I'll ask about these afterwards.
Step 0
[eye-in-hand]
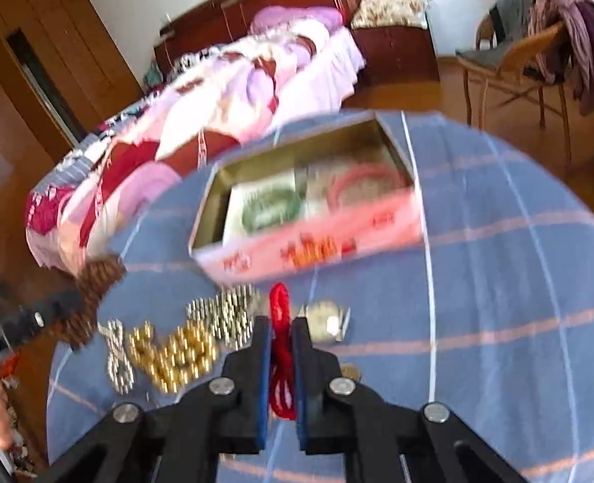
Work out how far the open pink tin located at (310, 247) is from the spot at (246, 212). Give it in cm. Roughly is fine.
11
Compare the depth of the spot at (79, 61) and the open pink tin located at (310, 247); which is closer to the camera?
open pink tin located at (310, 247)
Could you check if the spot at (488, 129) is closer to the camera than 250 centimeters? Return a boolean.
true
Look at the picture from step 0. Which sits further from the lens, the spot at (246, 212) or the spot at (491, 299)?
spot at (246, 212)
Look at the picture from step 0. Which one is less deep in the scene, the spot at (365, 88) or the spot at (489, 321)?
spot at (489, 321)
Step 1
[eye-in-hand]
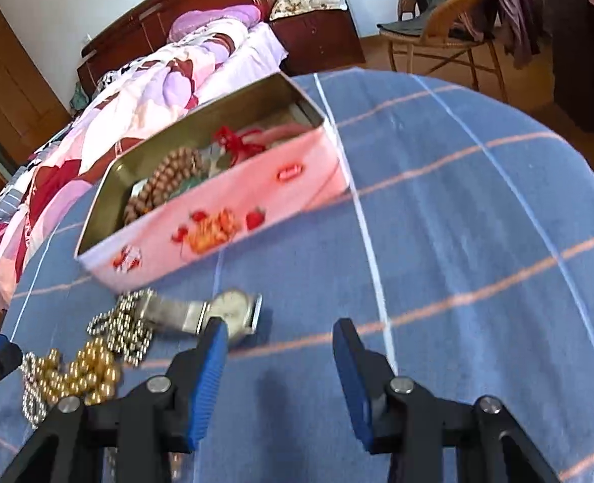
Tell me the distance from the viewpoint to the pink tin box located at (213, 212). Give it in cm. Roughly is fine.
18
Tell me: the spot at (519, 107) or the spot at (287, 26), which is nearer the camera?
spot at (519, 107)
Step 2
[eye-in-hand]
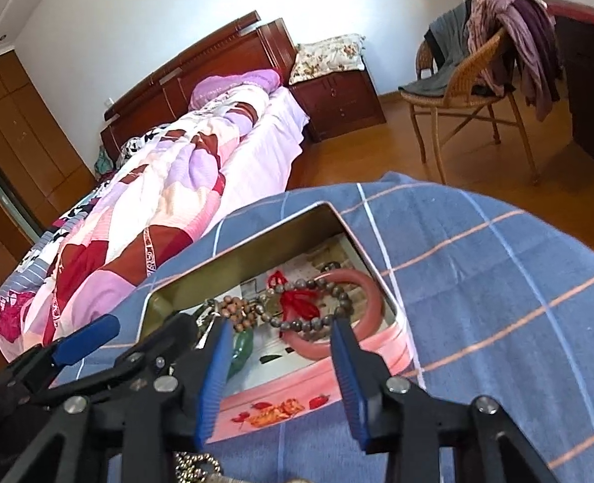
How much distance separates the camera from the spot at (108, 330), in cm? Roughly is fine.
19
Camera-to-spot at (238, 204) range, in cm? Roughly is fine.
104
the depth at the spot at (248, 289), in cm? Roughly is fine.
29
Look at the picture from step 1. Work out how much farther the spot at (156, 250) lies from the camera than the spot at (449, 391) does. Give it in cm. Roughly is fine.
9
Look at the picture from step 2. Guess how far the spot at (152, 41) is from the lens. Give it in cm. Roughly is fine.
201
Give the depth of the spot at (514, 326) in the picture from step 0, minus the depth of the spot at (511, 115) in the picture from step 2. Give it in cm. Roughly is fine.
-98
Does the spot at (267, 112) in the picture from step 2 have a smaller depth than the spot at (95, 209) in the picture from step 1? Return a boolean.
false
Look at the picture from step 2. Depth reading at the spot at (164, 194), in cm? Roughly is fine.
83
